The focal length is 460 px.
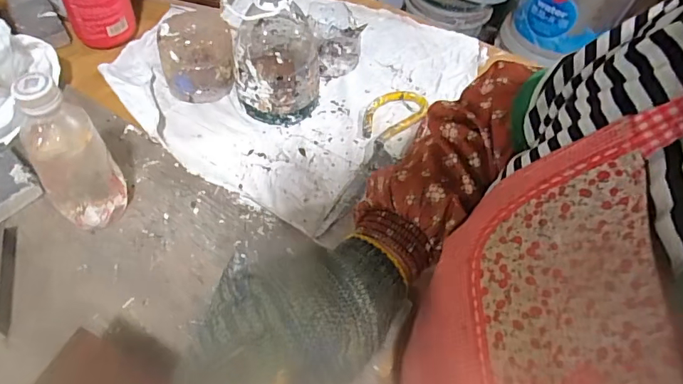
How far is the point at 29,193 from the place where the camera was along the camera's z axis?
16.40 inches

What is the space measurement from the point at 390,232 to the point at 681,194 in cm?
16.6

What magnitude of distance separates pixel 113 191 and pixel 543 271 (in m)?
0.344

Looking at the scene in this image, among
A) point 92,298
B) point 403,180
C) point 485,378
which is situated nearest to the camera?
point 485,378

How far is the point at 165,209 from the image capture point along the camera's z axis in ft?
1.463

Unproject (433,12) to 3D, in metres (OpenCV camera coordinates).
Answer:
(0.289, -0.580, 1.487)

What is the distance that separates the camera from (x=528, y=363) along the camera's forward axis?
9.46 inches

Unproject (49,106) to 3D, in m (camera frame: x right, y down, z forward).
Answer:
(-0.214, -0.062, 0.311)

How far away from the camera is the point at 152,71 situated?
0.556 meters

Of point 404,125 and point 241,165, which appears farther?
point 404,125

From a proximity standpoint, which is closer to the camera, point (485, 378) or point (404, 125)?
point (485, 378)

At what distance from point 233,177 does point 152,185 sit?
0.086 metres

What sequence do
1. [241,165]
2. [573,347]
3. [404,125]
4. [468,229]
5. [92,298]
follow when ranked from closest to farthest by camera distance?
[573,347], [468,229], [92,298], [241,165], [404,125]

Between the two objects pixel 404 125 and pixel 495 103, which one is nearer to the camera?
pixel 495 103

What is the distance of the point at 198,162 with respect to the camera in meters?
0.498

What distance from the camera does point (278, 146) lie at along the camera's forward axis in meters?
0.522

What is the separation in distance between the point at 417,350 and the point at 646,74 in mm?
206

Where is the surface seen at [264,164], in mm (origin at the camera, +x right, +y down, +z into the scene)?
(-87, -31, 507)

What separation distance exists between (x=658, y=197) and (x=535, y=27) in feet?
4.112

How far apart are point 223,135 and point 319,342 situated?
317 mm

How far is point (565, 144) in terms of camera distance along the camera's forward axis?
27.7 centimetres

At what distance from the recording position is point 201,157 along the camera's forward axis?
503 mm

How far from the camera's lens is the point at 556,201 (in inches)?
10.26
